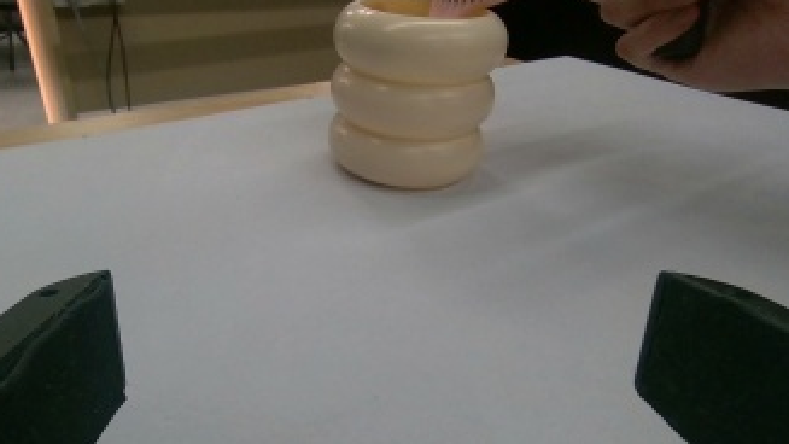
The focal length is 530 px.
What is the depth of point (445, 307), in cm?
24.0
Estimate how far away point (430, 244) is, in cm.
28.3
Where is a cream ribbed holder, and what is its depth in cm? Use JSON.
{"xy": [411, 80], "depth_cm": 29.3}
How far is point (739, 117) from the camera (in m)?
0.48
